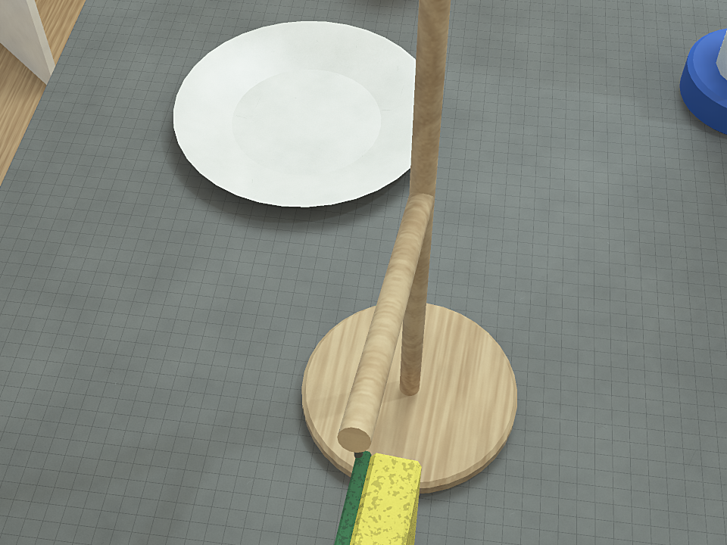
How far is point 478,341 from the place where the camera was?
0.74 meters

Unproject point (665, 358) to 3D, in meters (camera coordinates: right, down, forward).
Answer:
(0.220, 0.063, 0.749)

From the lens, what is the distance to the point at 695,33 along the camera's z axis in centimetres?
96.5

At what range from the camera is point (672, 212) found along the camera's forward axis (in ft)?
2.73

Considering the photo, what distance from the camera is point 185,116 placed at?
0.88 meters

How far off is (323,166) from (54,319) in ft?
0.82

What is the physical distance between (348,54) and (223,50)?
11.3 centimetres

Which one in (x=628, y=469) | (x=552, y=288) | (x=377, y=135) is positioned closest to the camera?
(x=628, y=469)

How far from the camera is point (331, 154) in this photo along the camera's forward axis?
2.843ft

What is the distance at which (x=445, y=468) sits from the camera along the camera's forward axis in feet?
2.23

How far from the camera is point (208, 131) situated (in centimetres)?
87.3

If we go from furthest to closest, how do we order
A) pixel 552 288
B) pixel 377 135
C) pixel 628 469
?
pixel 377 135, pixel 552 288, pixel 628 469

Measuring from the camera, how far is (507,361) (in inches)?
28.82

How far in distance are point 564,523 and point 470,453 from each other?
0.247ft

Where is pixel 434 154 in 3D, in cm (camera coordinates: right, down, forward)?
(3.6, -6.0, 52.3)

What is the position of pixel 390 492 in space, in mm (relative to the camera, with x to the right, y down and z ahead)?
(11, 90, 421)

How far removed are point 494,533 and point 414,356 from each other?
12.6 centimetres

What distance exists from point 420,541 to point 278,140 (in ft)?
1.22

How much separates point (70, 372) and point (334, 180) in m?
0.26

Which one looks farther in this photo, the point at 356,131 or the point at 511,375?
the point at 356,131

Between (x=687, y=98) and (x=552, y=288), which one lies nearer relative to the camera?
(x=552, y=288)

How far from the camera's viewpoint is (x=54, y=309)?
0.78 metres
